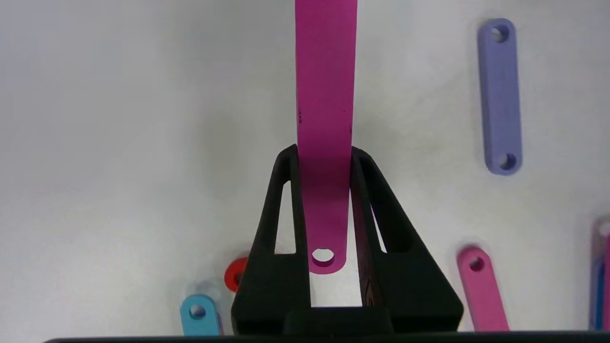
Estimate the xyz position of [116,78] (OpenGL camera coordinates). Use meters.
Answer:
(-0.106, 0.052, -0.175)

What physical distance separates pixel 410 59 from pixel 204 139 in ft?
0.420

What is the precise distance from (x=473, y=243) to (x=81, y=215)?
0.778 feet

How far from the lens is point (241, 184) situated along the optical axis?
0.181 meters

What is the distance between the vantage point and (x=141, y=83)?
17.5 cm

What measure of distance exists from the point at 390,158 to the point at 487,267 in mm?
88

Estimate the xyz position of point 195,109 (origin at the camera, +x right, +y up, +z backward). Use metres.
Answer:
(-0.062, 0.034, -0.177)

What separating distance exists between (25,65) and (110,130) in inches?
2.34

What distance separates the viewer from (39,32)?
6.77 inches

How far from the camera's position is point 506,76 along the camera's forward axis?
17.2cm

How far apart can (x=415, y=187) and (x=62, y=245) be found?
214mm

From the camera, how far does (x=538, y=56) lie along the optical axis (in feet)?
0.583

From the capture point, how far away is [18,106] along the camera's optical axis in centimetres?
17.5

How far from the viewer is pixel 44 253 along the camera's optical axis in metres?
0.182

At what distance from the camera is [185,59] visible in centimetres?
17.4

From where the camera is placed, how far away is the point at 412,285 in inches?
2.78

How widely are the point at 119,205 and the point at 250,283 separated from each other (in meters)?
0.145

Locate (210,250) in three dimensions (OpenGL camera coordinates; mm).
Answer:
(-55, -49, -184)
